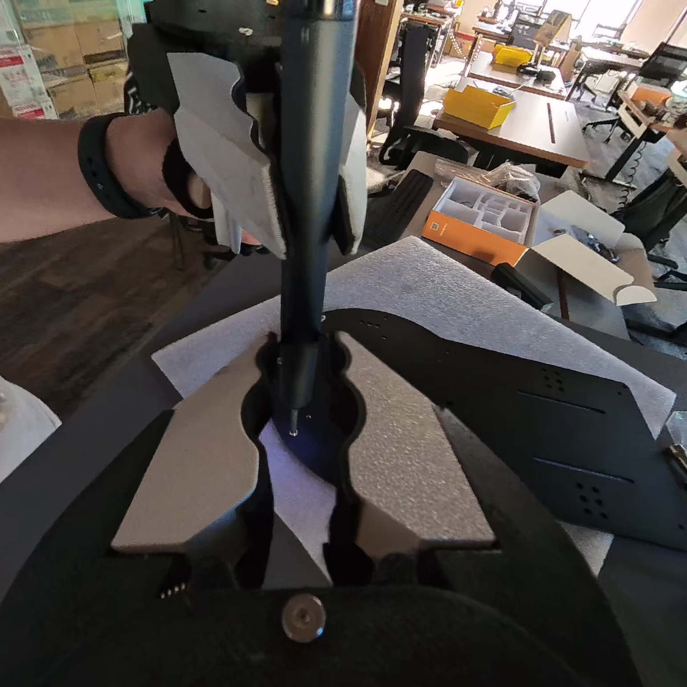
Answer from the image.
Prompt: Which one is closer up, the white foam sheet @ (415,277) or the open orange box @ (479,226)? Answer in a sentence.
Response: I'd say the white foam sheet.

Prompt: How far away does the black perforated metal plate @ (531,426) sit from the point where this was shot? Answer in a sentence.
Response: The black perforated metal plate @ (531,426) sits about 26.1 centimetres away.

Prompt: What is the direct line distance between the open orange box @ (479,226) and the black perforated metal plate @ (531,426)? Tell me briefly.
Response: Roughly 101.0 centimetres.

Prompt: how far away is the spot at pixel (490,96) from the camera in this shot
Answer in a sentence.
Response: The camera is 196.2 centimetres from the spot at pixel (490,96).

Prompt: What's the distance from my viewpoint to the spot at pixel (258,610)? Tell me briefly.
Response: 4.7 centimetres, roughly.

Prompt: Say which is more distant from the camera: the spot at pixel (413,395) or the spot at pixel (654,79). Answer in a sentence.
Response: The spot at pixel (654,79), it's more distant.

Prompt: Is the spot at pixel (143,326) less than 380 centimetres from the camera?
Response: Yes

